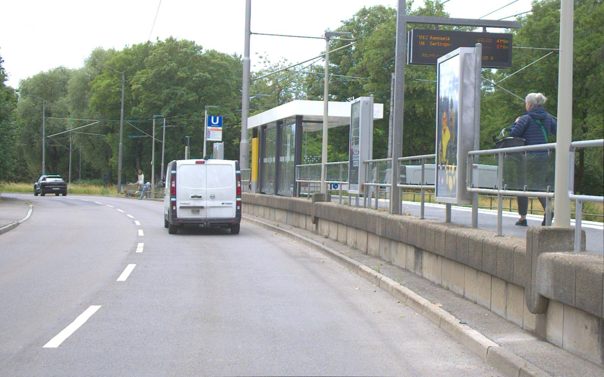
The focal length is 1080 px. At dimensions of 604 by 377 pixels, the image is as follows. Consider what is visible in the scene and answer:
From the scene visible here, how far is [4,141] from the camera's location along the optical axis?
55.3 metres

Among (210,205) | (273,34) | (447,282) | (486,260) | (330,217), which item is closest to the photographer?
(486,260)

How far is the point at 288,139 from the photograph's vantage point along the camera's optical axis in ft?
111

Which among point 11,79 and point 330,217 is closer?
point 330,217

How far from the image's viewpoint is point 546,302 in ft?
28.9

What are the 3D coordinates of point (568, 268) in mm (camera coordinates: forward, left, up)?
(8260, -2060, -642)

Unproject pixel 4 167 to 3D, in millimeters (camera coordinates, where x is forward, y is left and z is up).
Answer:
(55549, 15238, 892)

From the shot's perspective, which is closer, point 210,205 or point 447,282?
point 447,282

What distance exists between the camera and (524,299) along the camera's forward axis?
32.5ft

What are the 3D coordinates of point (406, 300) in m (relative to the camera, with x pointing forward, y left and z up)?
(13.23, -1.31, -1.41)

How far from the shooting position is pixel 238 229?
90.6 feet

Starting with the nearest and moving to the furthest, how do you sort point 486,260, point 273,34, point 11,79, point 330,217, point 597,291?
point 597,291 < point 486,260 < point 330,217 < point 273,34 < point 11,79

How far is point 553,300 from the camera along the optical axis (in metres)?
8.62

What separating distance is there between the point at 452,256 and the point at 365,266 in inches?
177

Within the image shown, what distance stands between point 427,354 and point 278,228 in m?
21.4

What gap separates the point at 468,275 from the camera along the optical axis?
12261mm

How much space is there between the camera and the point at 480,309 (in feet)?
37.5

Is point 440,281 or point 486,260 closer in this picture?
point 486,260

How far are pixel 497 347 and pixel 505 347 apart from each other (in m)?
0.08

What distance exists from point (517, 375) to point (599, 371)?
587mm

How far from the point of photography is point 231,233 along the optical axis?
2856cm

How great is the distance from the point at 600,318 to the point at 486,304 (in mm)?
3945

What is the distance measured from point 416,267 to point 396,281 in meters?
0.98
